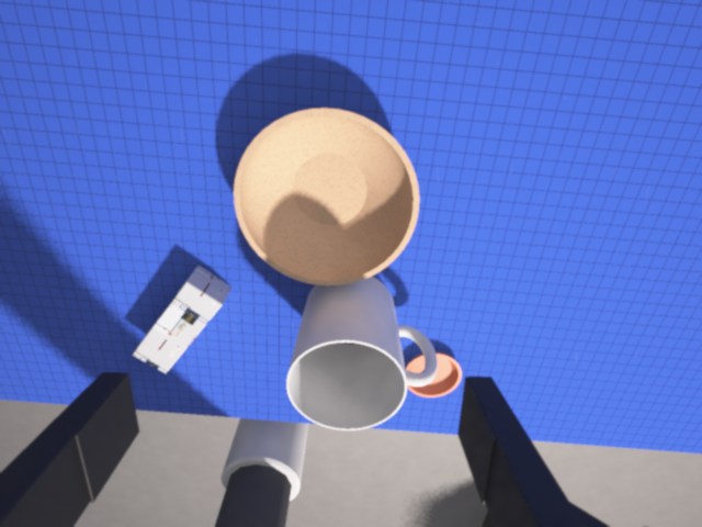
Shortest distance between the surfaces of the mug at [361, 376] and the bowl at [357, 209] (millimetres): 8 millimetres
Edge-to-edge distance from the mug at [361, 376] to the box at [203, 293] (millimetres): 67 millimetres
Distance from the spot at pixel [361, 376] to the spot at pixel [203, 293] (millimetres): 150 millimetres
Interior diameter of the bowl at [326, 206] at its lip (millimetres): 122 millimetres
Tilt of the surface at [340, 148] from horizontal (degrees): 29 degrees
